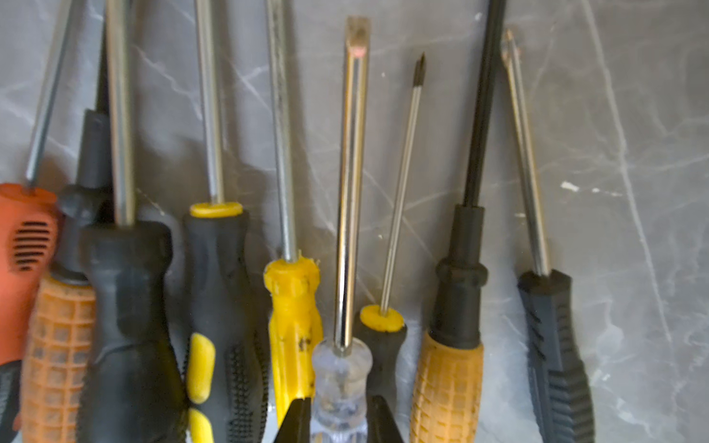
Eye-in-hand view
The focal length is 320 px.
Measured from the camera, pixel (x=100, y=303) is 7.5cm away.
Pixel (x=156, y=59) is at a depth of 8.7cm.
In this image, the depth of pixel (x=144, y=235) is roughly 7.9cm.
Measured from the camera, pixel (x=195, y=228) is 8.5cm away.
